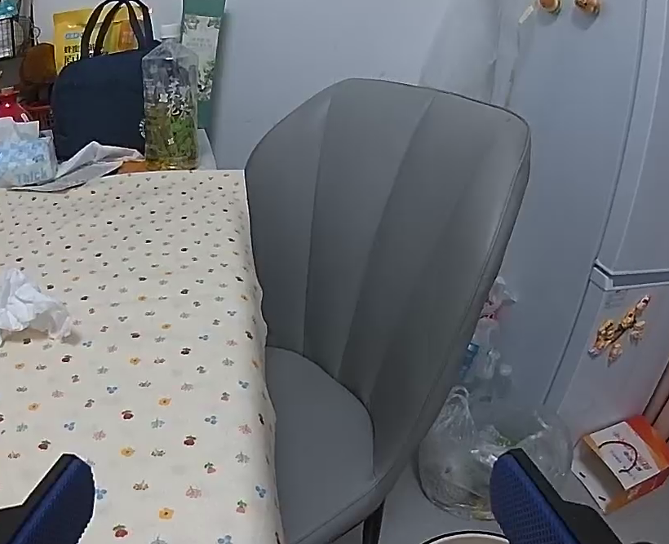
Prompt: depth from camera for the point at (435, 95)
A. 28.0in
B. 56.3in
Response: A

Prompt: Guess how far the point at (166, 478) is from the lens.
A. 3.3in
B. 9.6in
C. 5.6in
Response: B

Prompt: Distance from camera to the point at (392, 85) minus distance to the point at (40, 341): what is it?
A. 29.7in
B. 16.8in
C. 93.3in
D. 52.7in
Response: B

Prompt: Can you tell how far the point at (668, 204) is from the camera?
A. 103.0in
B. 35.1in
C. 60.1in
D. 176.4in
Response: B

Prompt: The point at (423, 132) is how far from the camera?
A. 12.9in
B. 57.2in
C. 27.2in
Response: C

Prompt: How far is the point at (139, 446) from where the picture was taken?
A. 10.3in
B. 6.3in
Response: A

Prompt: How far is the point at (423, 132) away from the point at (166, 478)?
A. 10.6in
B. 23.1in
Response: B

